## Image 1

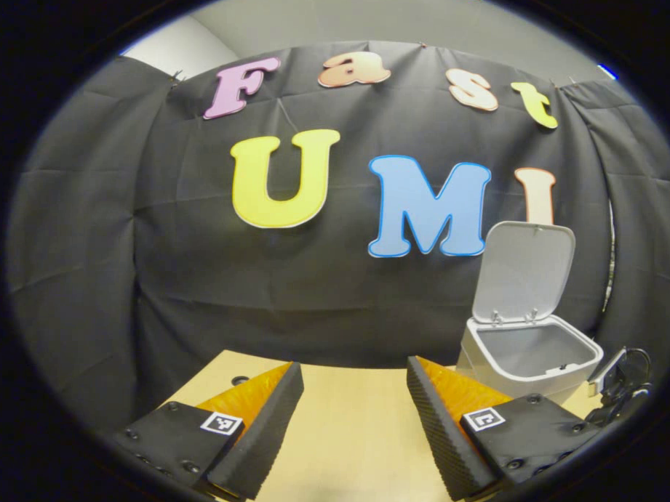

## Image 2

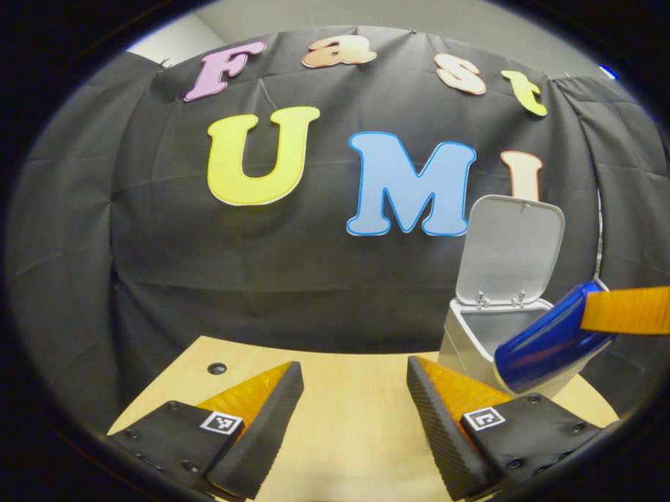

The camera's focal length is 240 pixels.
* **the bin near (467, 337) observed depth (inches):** 10.5
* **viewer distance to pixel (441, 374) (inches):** 4.1
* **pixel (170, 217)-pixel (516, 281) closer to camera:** pixel (516, 281)
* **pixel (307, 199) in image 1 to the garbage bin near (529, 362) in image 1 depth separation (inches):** 13.6
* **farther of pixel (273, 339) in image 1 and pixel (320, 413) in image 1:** pixel (273, 339) in image 1
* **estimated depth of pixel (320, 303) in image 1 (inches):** 27.1
